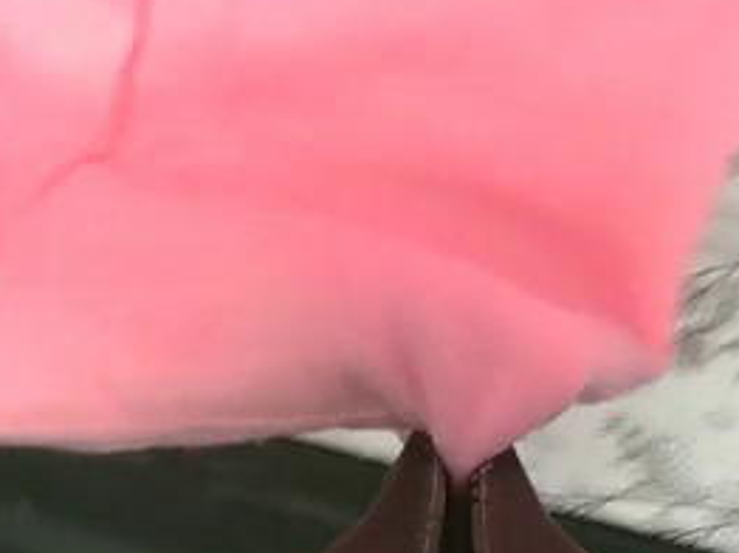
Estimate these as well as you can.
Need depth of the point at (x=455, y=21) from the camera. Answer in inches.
7.6 in
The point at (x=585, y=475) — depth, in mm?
234 mm
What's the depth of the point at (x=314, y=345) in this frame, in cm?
14.8 cm
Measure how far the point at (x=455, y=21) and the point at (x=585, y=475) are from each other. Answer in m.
0.101 m
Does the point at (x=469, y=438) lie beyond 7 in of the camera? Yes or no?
no
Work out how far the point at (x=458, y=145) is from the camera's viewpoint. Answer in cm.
19.1 cm
